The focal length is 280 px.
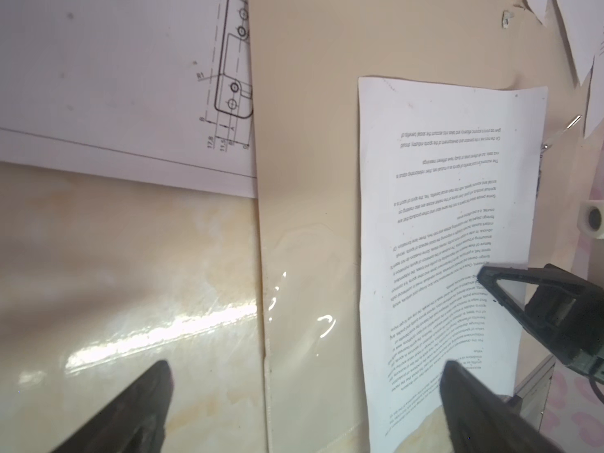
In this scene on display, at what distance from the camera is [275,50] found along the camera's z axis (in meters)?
0.13

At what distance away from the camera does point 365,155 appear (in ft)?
0.56

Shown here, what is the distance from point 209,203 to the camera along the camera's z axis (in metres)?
0.13

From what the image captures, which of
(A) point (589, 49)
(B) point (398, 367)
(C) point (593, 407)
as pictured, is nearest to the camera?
(B) point (398, 367)

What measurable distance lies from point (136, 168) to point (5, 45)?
4.7cm

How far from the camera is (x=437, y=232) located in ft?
0.77

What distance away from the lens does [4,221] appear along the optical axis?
0.304ft

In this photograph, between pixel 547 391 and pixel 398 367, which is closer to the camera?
pixel 398 367

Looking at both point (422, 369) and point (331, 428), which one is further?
point (422, 369)

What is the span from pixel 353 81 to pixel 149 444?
6.78 inches

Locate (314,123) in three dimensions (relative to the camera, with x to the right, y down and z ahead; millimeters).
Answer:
(7, -52, 147)

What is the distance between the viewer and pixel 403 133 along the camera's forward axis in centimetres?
18.6

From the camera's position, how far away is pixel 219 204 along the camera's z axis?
13.0cm

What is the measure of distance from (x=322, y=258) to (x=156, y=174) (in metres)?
0.10

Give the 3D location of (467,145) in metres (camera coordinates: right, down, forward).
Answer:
(0.142, -0.065, 0.232)

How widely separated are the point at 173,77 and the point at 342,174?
0.10m

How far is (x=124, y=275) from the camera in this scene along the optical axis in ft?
0.38

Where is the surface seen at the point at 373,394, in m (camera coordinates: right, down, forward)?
(0.058, 0.129, 0.230)

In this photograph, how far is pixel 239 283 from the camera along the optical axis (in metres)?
0.14

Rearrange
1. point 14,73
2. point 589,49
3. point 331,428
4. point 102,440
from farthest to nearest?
point 589,49
point 331,428
point 14,73
point 102,440

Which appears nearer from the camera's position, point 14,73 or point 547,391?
point 14,73

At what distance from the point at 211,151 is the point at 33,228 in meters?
0.07

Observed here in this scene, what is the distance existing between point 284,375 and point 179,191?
122 mm
